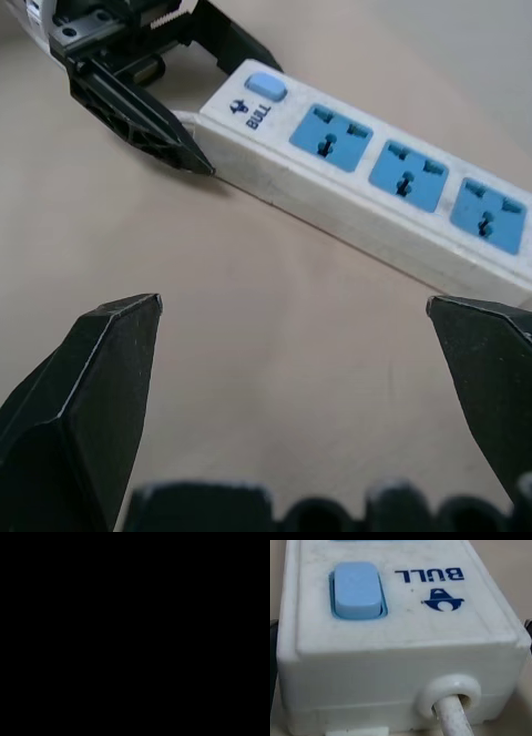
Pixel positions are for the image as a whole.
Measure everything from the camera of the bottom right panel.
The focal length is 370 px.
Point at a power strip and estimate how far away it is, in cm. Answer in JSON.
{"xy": [388, 568], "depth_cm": 9.8}
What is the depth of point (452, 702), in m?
0.084
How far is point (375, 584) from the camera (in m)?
0.087
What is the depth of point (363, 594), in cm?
8.4
